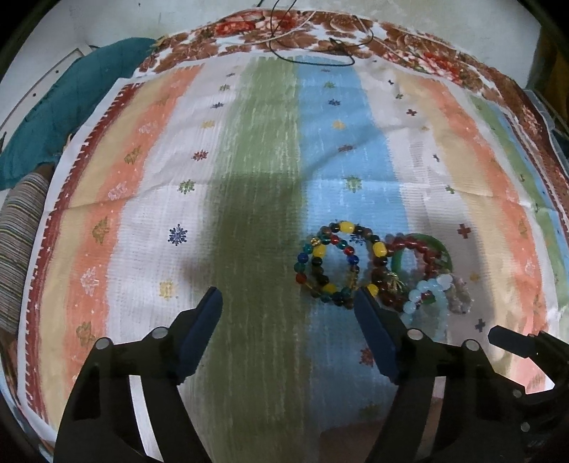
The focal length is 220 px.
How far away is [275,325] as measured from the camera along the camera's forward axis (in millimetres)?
174

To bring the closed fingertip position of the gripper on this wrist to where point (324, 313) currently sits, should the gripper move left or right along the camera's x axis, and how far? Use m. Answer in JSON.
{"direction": "right", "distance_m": 0.032}

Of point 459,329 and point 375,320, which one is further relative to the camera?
point 459,329

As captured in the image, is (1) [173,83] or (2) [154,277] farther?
(1) [173,83]

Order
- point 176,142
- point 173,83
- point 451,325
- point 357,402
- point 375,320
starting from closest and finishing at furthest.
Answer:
point 375,320 < point 357,402 < point 451,325 < point 176,142 < point 173,83

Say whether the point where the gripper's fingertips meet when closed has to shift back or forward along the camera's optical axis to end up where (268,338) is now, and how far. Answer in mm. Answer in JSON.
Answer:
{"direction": "forward", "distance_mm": 39}

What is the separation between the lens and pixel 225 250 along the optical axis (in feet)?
0.667

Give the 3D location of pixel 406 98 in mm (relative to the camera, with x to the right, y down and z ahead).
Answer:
(229, -266, 319)

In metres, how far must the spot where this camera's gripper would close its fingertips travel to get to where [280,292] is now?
0.059

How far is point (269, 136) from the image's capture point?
0.875 feet

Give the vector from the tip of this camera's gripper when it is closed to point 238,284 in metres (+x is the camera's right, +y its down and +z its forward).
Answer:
(-0.044, 0.009, 0.059)

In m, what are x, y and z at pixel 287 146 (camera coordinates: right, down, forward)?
(-0.001, -0.112, 0.260)

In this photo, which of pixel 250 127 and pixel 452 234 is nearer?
pixel 452 234

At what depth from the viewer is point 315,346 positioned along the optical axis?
167mm

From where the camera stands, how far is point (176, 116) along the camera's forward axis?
29.8cm

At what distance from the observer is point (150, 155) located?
26.1 centimetres

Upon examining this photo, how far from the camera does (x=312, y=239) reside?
0.208 m

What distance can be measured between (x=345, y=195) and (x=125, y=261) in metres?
0.256

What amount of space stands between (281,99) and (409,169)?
224 mm

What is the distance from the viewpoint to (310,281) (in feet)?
0.622

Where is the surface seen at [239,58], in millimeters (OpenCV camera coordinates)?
(-117, -421, 387)

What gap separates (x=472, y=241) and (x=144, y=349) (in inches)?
12.52

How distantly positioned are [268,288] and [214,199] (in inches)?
4.39

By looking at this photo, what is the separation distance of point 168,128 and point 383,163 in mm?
326

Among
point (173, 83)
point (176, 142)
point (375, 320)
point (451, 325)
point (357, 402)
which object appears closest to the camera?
point (375, 320)

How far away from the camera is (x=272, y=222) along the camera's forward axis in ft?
0.712

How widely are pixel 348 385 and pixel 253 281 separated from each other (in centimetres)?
12.8
